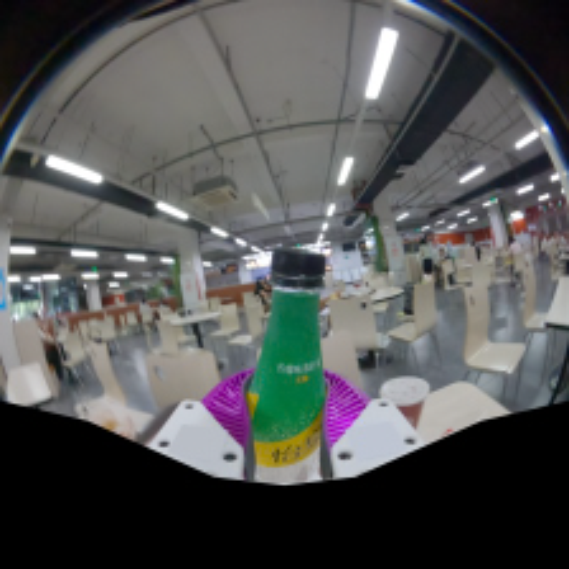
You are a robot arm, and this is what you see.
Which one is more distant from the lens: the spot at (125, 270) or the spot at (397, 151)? The spot at (125, 270)
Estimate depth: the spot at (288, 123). Approximately 2.94 m
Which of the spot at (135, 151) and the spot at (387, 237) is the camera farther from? The spot at (387, 237)
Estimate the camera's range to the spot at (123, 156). Approximately 2.55 m
